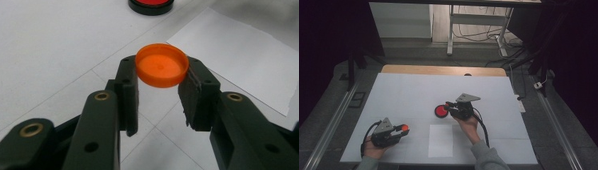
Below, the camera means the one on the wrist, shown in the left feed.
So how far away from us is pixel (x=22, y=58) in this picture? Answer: 18.9 cm
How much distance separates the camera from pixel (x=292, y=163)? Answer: 5.0 cm
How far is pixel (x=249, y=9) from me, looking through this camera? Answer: 27.2 cm
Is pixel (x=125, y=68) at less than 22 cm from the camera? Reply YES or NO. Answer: YES
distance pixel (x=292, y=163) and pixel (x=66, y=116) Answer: 15.7 cm
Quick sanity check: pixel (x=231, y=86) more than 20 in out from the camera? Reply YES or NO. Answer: NO
